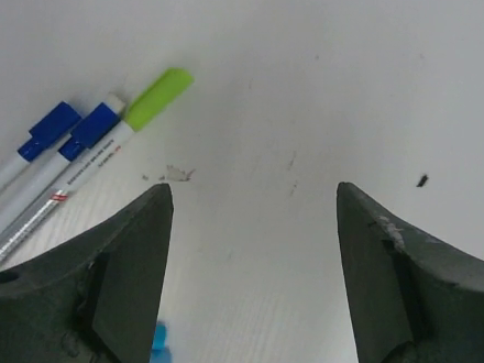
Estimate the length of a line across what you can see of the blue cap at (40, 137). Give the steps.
Real span ≈ 3.3 cm
Opposite edges: (21, 155), (72, 109)
Apparent span = √((72 − 21)² + (155 − 109)²) = 69 px
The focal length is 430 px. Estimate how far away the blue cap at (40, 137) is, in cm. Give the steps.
Depth = focal length × real span ÷ apparent span = 430 × 3.3 ÷ 69 = 20.6 cm
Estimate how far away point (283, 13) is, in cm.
25.6
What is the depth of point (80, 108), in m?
0.23
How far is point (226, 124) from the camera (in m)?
0.24
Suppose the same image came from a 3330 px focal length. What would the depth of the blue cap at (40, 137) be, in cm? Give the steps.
Depth = focal length × real span ÷ apparent span = 3330 × 3.3 ÷ 69 = 159.3 cm
